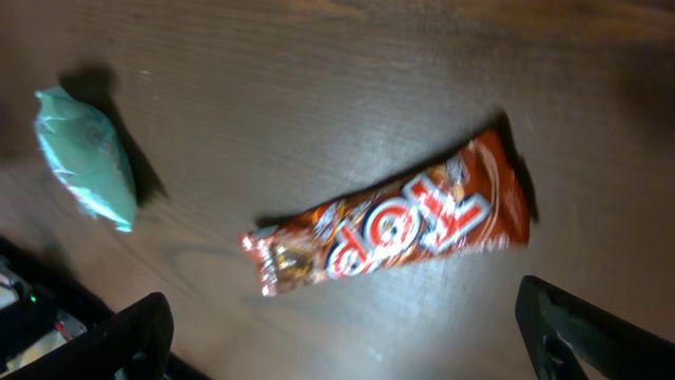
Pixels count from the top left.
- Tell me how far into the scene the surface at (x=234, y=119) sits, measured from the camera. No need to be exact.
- ~22 cm.
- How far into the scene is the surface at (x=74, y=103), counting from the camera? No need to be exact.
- ~25 cm.
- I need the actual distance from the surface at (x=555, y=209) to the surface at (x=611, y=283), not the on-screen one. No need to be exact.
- ~4 cm.
